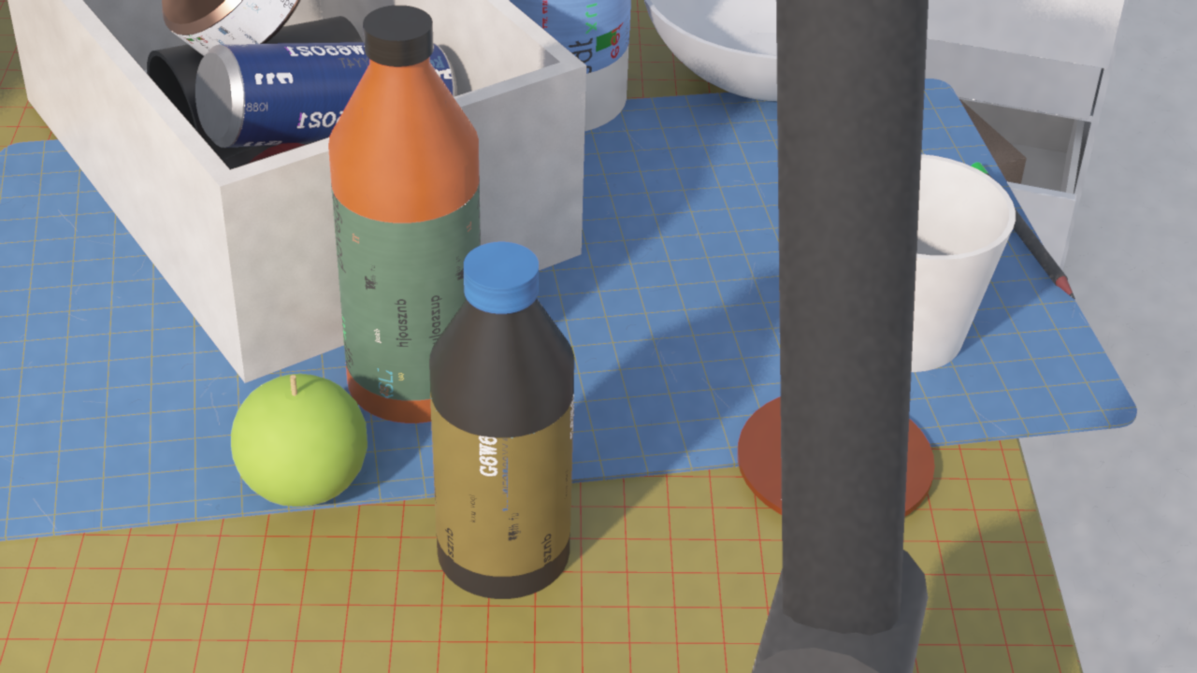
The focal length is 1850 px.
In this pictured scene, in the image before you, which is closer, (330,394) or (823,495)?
(823,495)

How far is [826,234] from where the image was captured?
0.538 meters

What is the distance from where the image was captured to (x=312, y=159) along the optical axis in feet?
2.838

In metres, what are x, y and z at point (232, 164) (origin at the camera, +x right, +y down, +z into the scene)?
(-0.209, -0.098, 1.058)

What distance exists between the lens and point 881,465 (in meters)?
0.597

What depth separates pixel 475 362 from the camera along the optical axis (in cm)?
74.4

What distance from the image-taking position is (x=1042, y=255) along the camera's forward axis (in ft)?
3.304

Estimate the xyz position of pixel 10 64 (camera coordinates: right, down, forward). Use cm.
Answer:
(-36.3, -16.8, 114.2)

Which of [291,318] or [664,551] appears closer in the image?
[664,551]

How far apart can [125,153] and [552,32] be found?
24.9 cm

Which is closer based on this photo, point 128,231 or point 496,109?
point 496,109

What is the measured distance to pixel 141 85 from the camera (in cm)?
90.5

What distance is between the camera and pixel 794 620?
2.138 ft

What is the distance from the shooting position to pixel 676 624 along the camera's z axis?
81.1 cm

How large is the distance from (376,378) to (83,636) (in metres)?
0.183

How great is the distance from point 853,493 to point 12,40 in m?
0.760

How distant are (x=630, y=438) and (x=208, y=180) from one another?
235 mm
